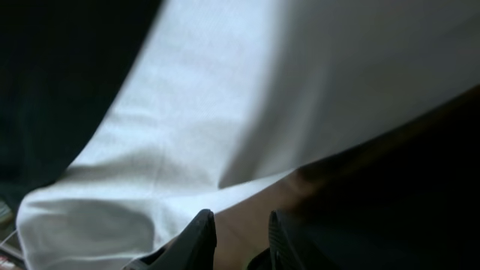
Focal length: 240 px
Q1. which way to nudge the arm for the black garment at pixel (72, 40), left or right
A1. left

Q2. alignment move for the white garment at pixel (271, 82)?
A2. right 0.4 in, up 2.2 in

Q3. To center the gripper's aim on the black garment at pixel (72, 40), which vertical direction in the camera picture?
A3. up

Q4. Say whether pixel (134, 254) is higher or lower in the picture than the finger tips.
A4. lower

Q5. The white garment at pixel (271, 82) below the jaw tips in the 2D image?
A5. no

